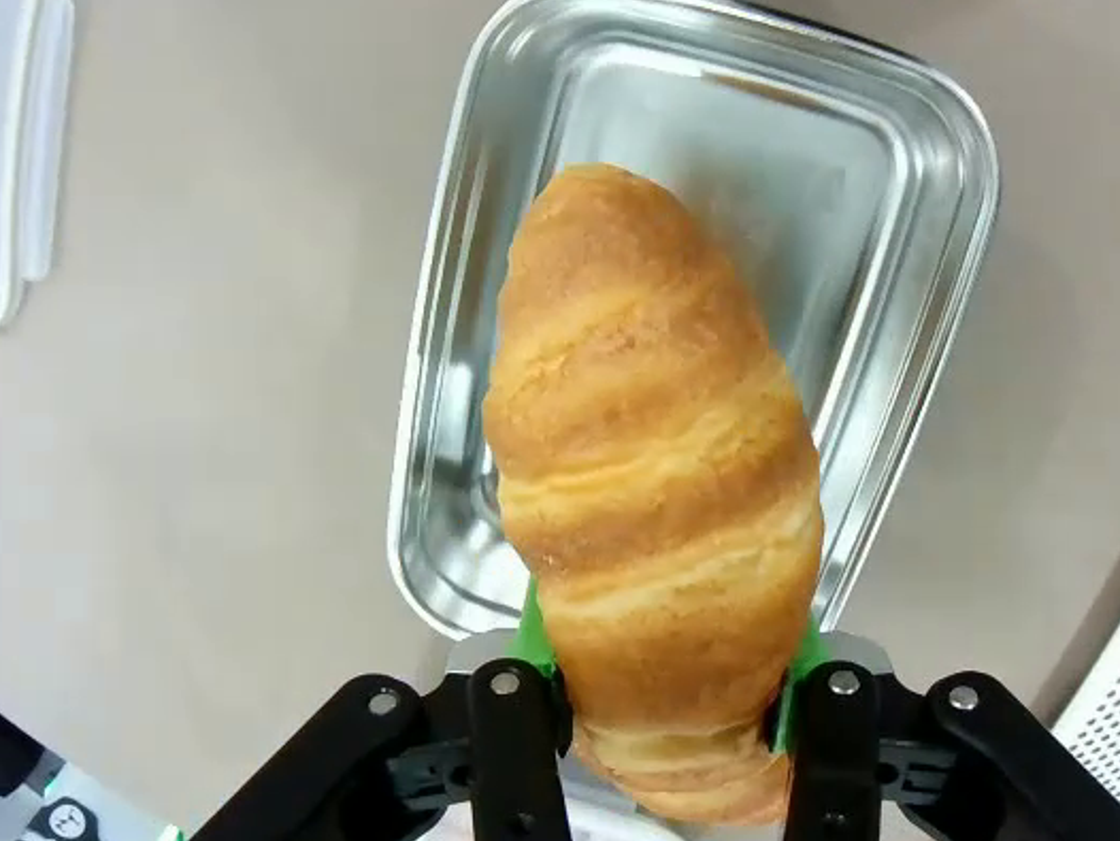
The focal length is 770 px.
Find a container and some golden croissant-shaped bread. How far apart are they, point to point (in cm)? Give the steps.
Container: at (829, 156), depth ≈ 21.1 cm
Golden croissant-shaped bread: at (650, 435), depth ≈ 10.3 cm
Difference across the image ≈ 8.4 cm
Depth difference = 21.1 - 10.3 = 10.8 cm
Straight-line distance = sqrt(difference across the image^2 + depth difference^2) = sqrt(8.4^2 + 10.8^2) = 13.7 cm
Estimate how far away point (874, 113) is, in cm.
20.3
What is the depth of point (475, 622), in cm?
21.8
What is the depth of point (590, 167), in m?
0.11
